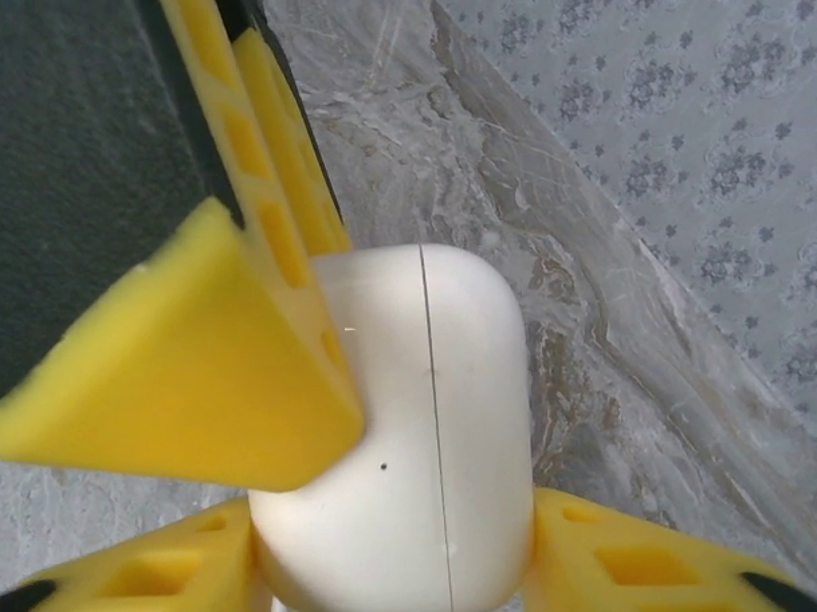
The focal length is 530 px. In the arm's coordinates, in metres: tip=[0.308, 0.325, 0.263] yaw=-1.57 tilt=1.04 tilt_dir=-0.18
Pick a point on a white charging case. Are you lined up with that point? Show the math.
White charging case: pixel (409, 536)
Going straight down, the gripper lands at: (395, 521)
Gap right in the image ≈ -0.004 m
Gap up in the image ≈ -0.007 m
Image right, in the arm's axes = (cos(yaw), sin(yaw)) = (cos(-1.57), sin(-1.57)) = (0.001, -1.000)
Image up, in the arm's axes = (-sin(yaw), cos(yaw)) = (1.000, 0.001)
Move = gap right · image right + gap up · image up = -0.004 · (0.001, -1.000) + (-0.007) · (1.000, 0.001) = (-0.007, 0.004) m
New position = tip + move = (0.308, 0.325) + (-0.007, 0.004) = (0.301, 0.329) m
Length of the move = √((-0.007)² + 0.004²) = 0.008 m
Lined up (within 0.02 m)? 0.008 < 0.02, so yes
